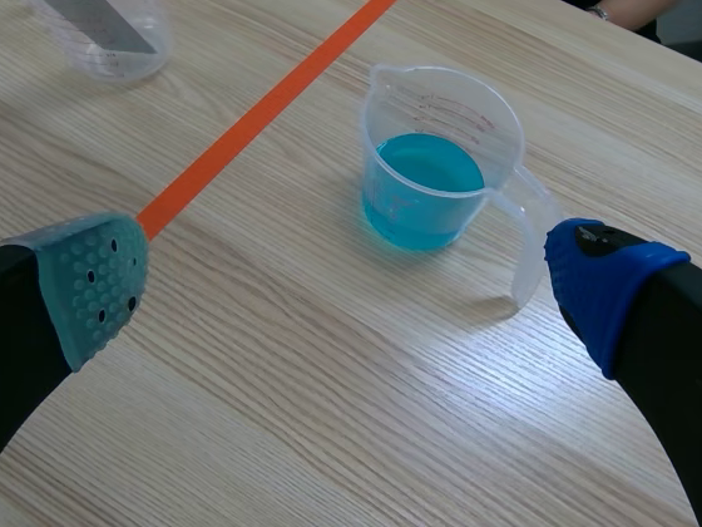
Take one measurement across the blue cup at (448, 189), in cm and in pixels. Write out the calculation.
Real span ≈ 10.6 cm
Opposite edges: (419, 249), (497, 92)
Apparent span = √((497 - 419)² + (249 - 92)²) = 175 px
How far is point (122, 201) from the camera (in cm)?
31.9
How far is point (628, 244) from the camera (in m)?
0.091
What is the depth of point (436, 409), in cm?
27.8
